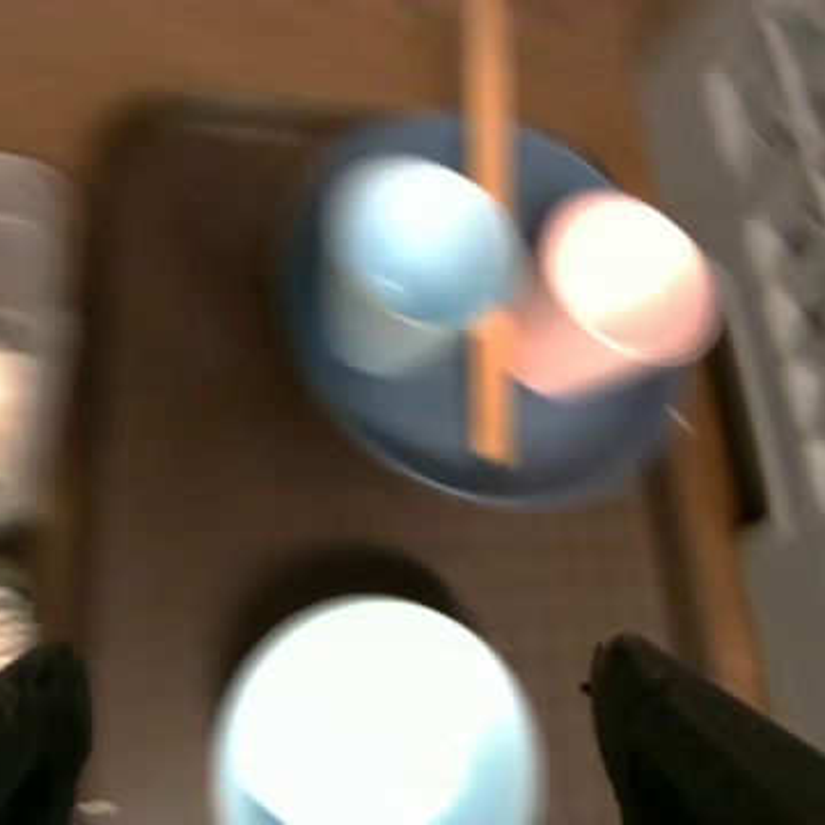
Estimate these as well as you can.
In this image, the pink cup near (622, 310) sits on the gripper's right.
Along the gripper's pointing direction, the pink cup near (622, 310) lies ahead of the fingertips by 26 cm.
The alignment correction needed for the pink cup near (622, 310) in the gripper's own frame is 13 cm to the right and 4 cm down.
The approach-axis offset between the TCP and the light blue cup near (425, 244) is 26 cm.
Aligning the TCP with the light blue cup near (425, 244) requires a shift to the right.
